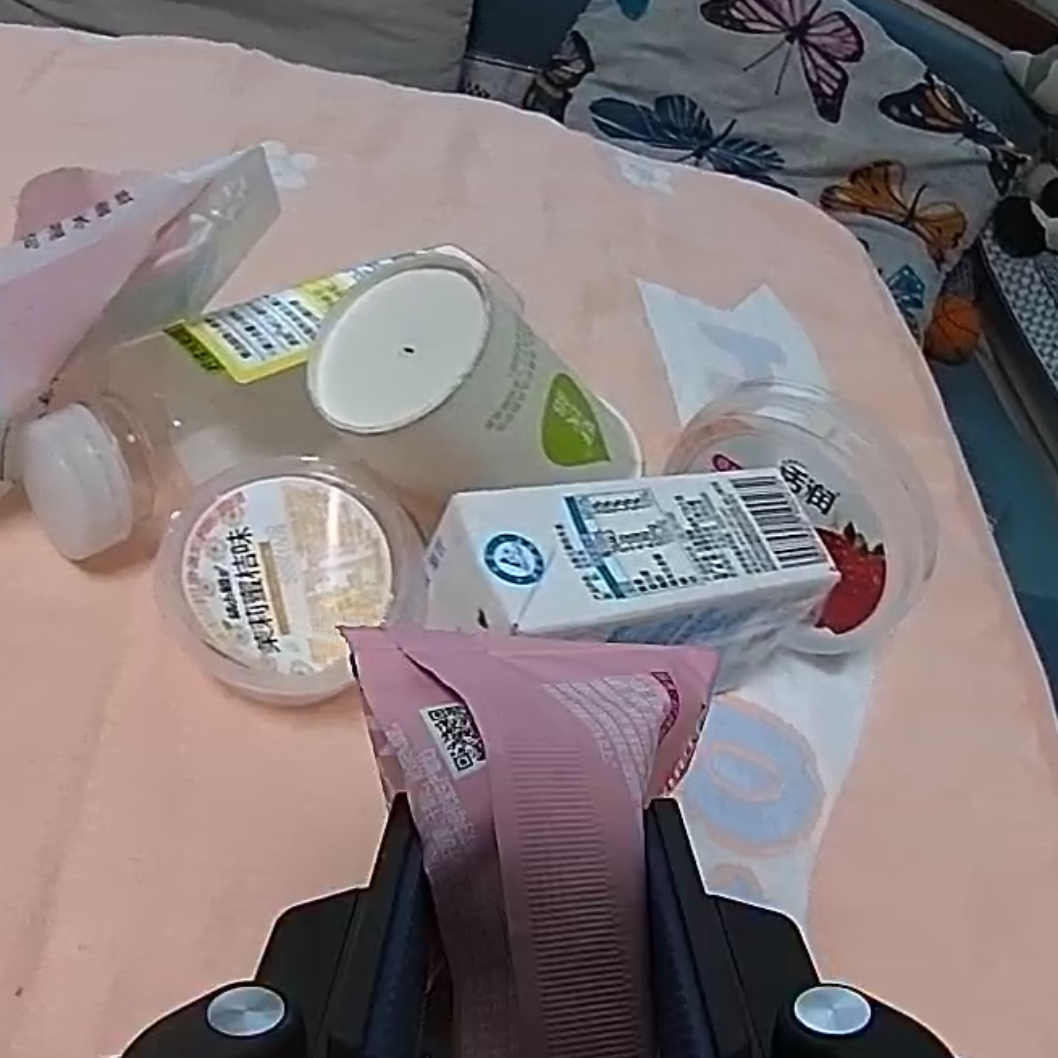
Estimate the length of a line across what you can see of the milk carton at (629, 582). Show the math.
True size ≈ 11.2 cm
Edge pixels: (423, 600), (832, 566)
Apparent size = √((832 - 423)² + (600 - 566)²) = 410 px
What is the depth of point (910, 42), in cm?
114.2
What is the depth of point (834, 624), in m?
0.303
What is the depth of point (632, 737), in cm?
12.2
